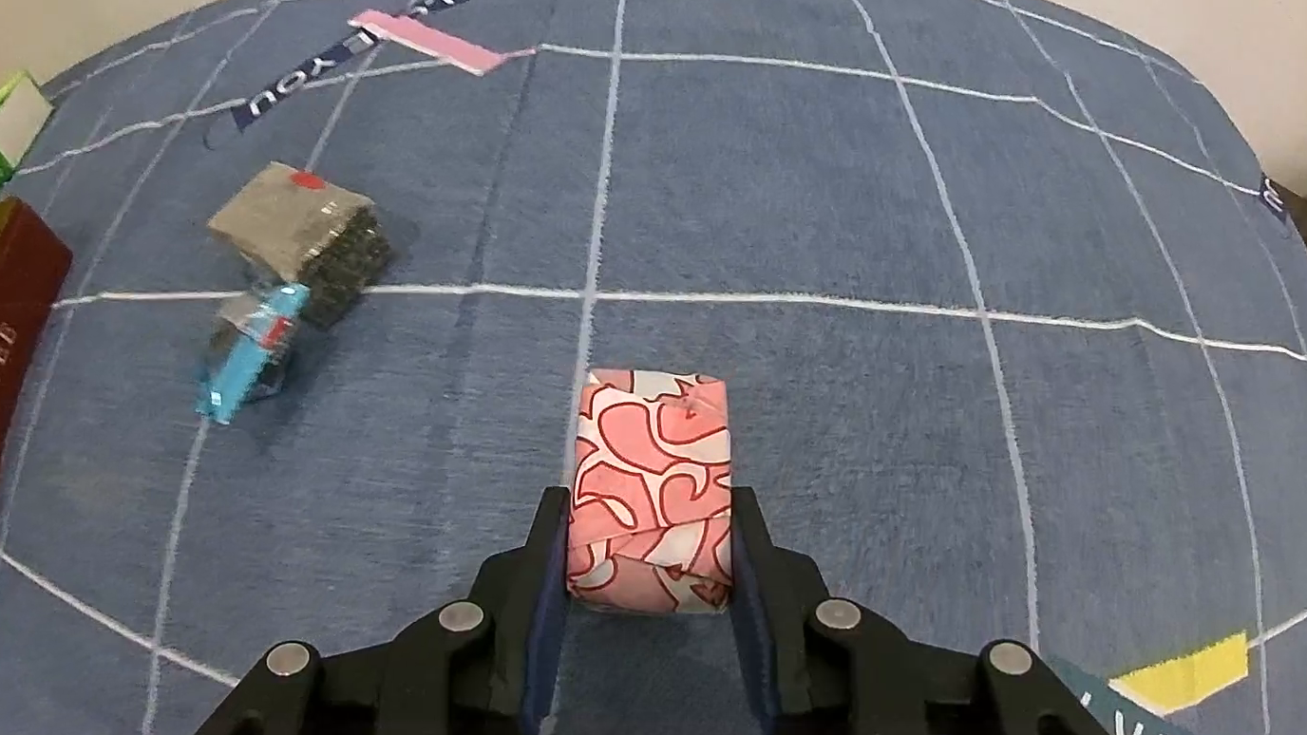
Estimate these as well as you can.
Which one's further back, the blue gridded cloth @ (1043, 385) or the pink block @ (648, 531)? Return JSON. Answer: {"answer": "blue gridded cloth"}
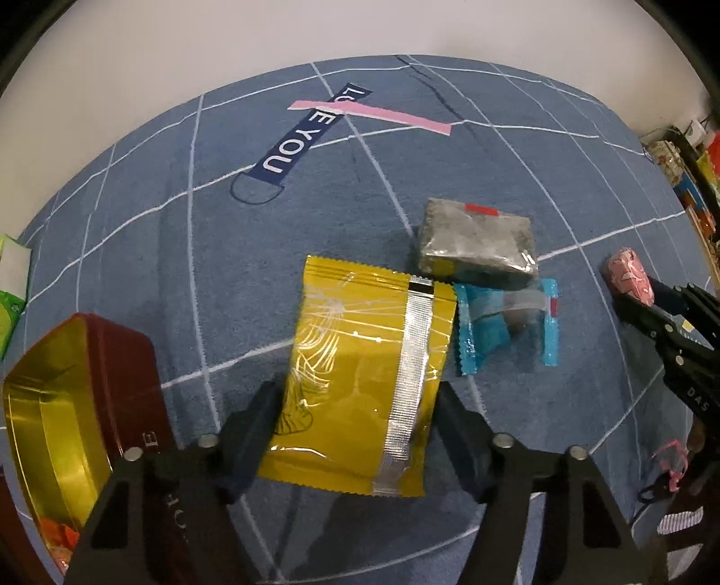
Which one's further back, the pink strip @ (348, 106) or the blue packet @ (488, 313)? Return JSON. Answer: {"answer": "pink strip"}
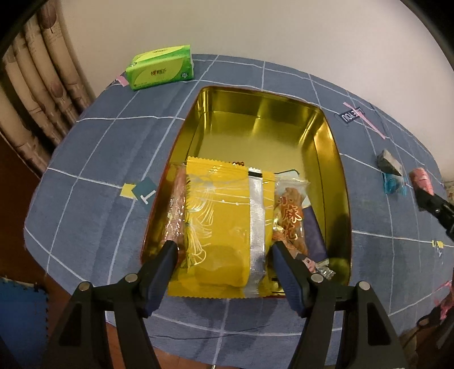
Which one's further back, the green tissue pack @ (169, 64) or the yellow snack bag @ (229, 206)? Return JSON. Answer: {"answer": "green tissue pack"}
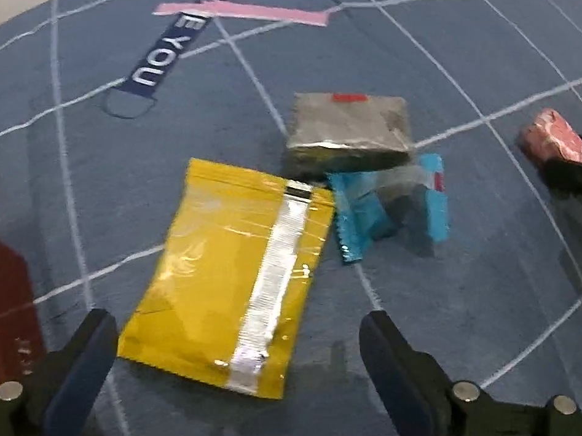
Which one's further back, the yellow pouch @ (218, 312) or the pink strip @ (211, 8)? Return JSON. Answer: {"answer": "pink strip"}
